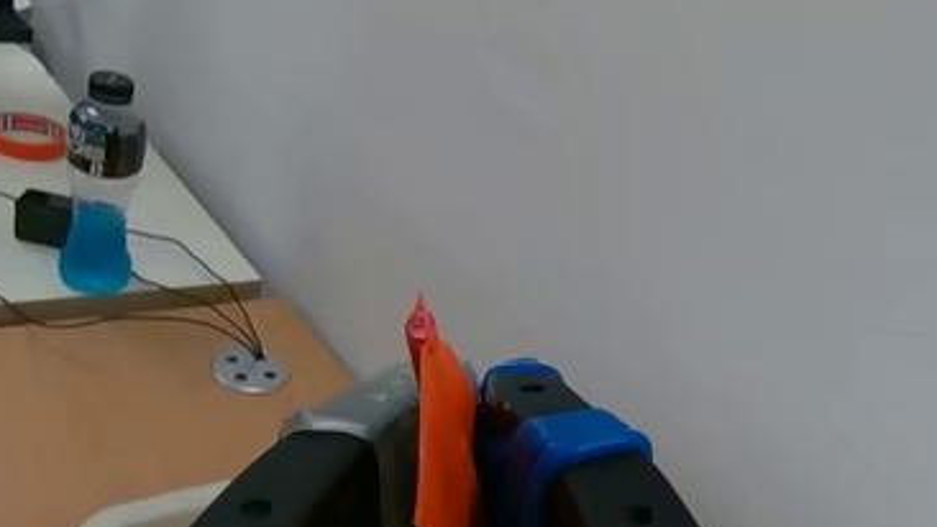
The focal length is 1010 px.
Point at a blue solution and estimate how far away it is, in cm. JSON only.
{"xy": [93, 264], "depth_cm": 100.2}
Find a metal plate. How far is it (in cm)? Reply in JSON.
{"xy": [247, 374], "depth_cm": 99.4}
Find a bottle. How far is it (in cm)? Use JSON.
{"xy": [106, 131], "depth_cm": 91.4}
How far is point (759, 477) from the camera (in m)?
0.70
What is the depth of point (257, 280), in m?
1.12
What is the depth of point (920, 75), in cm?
57.4
